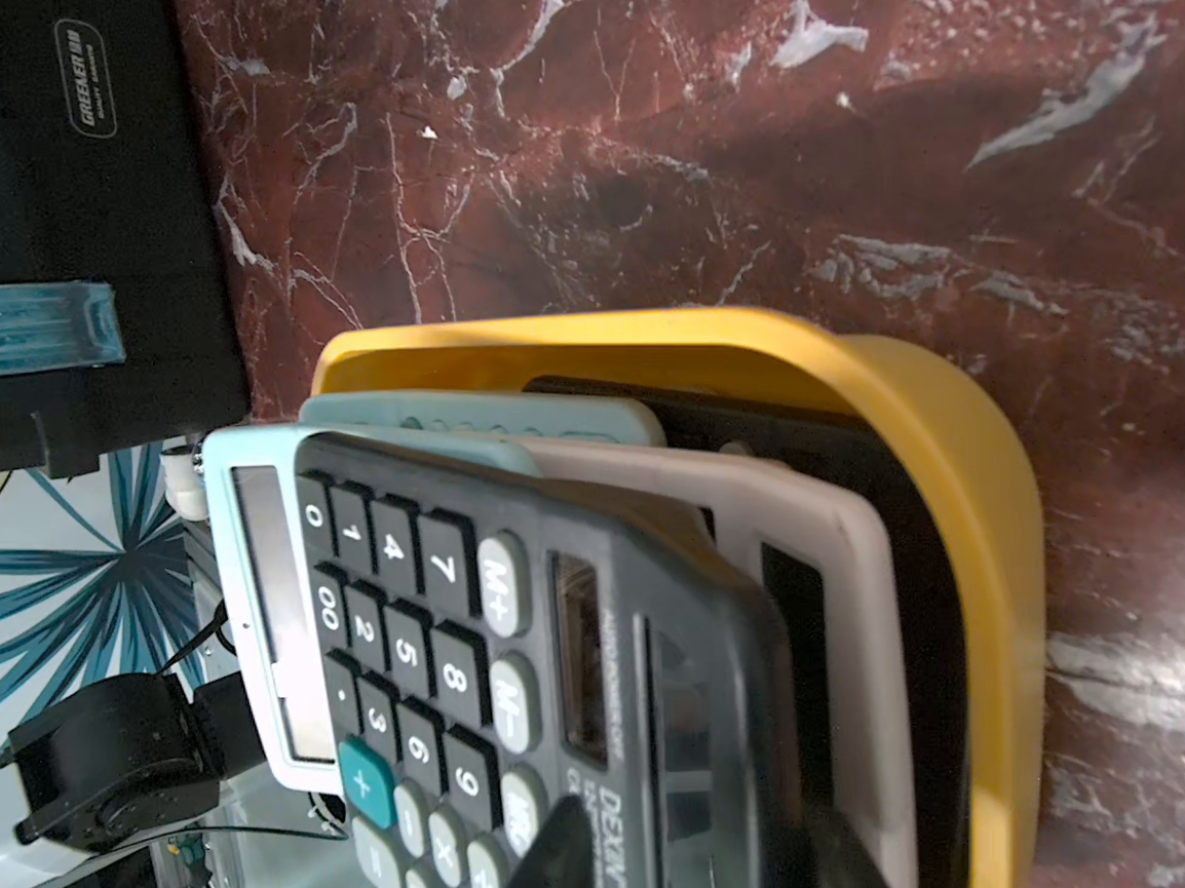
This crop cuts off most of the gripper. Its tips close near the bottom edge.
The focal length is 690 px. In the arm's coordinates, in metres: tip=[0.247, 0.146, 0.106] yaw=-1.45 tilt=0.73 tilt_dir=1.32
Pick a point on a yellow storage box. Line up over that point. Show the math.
Yellow storage box: pixel (991, 591)
Spot straight below the gripper: (695, 844)
Gap right in the image ≈ 0.026 m
Gap up in the image ≈ 0.031 m
Image right, in the arm's axes = (cos(yaw), sin(yaw)) = (cos(-1.45), sin(-1.45)) = (0.121, -0.993)
Image up, in the arm's axes = (-sin(yaw), cos(yaw)) = (0.993, 0.121)
Move = gap right × image right + gap up × image up = 0.026 × (0.121, -0.993) + 0.031 × (0.993, 0.121) = (0.034, -0.022) m
Goal = tip + move = (0.247, 0.146) + (0.034, -0.022) = (0.281, 0.124) m
Length of the move = √(0.034² + (-0.022)²) = 0.040 m
Lined up before the move (within 0.02 m)? 0.040 ≥ 0.02, so no
